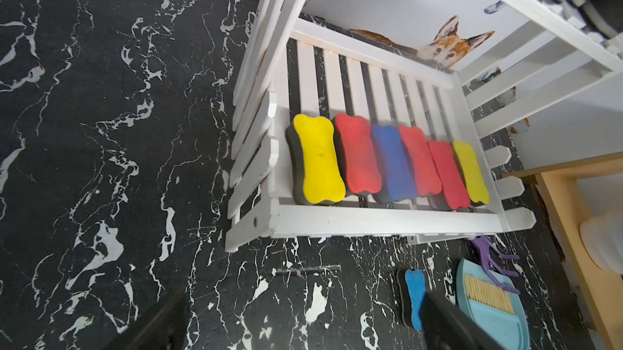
Input: How far does the yellow eraser seen at <478, 192> sit from the gripper fingertips, in inches? Number only.
Output: 10.3
